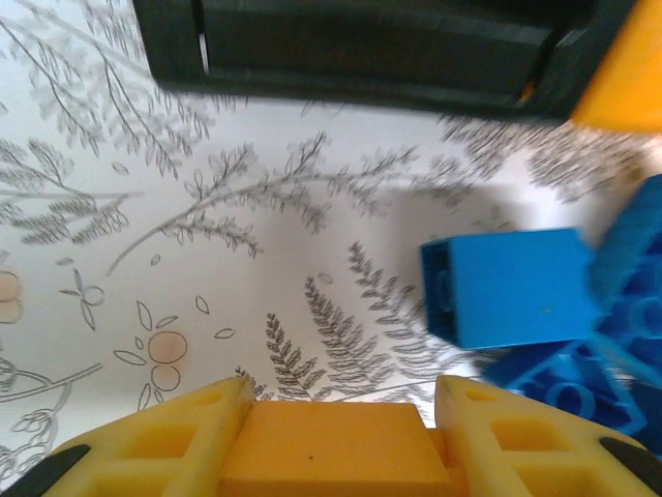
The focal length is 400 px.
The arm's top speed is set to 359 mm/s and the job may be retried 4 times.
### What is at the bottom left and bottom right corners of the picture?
Yellow gripper fingers

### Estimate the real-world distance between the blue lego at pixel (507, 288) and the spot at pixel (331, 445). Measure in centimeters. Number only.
6.6

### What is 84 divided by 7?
84 divided by 7 is 12.

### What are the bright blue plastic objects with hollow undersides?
They are toy building bricks.

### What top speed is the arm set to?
The arm's top speed is set to 359 mm/s.

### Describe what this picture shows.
A yellow and orange gripper reaches over a white surface printed with plant drawings, with blue toy bricks to the right and a dark object with an orange part at the top.

